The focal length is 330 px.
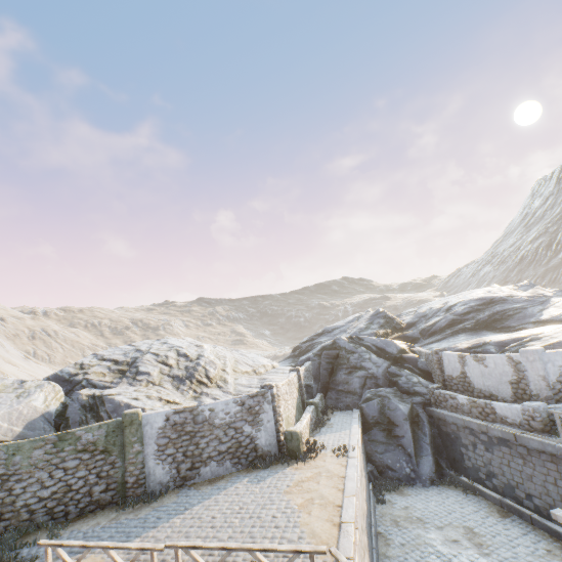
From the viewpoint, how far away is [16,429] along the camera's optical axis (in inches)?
536

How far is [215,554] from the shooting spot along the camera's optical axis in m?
8.38

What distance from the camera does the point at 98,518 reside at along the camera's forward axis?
11158mm

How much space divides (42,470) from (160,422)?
164 inches

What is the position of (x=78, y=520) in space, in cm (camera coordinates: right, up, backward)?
(-713, -844, -1120)

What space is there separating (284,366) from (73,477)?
1829 centimetres

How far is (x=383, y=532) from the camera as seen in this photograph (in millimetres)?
13764

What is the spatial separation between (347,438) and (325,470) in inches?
145

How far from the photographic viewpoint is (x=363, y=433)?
1996cm

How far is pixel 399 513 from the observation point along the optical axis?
15018 millimetres

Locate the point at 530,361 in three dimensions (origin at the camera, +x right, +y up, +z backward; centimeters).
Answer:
(1059, -348, -1433)

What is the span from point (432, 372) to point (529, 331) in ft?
27.0

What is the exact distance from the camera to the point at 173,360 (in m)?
22.8

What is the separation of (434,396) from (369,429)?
4.27 metres

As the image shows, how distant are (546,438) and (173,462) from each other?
47.3 ft

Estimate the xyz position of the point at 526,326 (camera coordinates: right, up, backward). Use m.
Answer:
(18.48, -3.47, -25.42)

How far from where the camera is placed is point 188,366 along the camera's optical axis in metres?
22.3

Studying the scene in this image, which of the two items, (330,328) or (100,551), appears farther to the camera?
(330,328)

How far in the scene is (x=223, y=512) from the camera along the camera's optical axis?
1046 centimetres

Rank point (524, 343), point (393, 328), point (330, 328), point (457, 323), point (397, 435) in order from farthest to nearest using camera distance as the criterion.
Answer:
point (330, 328) → point (393, 328) → point (457, 323) → point (524, 343) → point (397, 435)

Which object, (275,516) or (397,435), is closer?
(275,516)

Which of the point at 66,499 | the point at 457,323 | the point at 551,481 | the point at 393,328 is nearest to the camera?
the point at 66,499

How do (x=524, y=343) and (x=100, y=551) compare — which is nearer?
(x=100, y=551)
